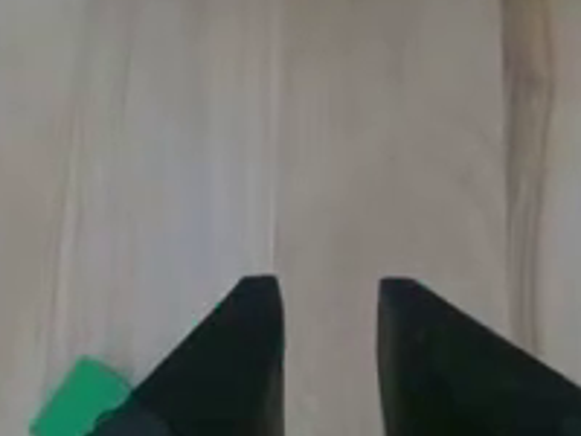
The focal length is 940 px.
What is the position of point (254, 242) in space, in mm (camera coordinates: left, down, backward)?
(8, 5, -191)

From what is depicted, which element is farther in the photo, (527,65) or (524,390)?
(527,65)

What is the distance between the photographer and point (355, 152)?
193 mm

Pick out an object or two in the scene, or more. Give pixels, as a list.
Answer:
- small green eraser [82,405]

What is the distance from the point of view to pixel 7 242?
0.199 m

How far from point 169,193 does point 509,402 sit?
0.426 feet

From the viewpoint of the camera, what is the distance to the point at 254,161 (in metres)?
0.196

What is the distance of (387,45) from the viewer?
0.198m

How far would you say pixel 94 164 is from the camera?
20.0cm

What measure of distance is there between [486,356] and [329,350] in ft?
0.330

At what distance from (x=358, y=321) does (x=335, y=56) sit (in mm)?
56

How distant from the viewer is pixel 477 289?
183 millimetres

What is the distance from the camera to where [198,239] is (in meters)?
0.193

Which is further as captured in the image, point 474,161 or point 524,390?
point 474,161

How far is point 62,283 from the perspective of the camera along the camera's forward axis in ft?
0.640

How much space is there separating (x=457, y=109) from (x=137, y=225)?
0.070m

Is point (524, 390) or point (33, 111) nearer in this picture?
point (524, 390)

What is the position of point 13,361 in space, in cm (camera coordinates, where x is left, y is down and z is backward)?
(5.7, 2.9, -19.3)
